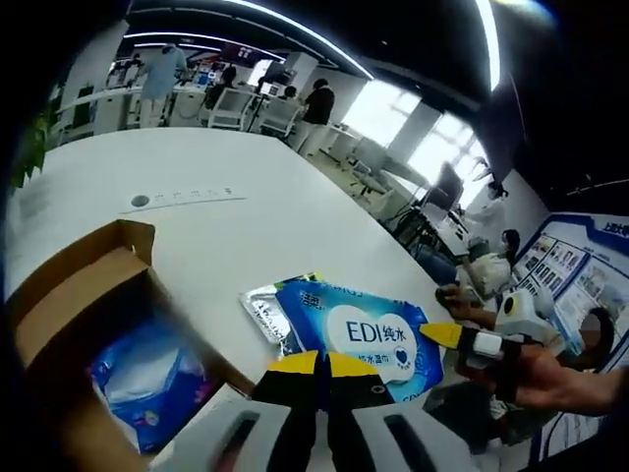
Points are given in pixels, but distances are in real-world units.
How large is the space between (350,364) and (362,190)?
2848mm

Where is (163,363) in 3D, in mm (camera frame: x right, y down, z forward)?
(-139, 93, 121)

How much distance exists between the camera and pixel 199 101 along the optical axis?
1702 mm

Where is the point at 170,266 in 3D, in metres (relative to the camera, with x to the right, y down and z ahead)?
(-0.224, 0.016, 0.242)

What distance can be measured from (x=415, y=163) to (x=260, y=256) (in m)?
4.264

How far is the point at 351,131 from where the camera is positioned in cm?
400.6

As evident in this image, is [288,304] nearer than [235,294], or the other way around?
[288,304]

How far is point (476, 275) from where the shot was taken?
4.335ft

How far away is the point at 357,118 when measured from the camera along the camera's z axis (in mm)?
3916

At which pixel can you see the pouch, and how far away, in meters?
[270,310], 0.282 meters

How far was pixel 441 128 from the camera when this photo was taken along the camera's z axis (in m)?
3.053

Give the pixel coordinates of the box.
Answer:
[74, 305]

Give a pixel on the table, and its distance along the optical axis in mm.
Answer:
(236,211), 400 mm

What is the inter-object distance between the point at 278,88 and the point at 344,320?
12.296ft

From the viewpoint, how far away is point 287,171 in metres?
0.679

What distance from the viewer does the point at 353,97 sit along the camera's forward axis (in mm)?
3801

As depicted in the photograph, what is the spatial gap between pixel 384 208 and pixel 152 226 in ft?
7.423

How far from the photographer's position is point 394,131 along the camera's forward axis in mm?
3608

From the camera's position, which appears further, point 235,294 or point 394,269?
point 394,269
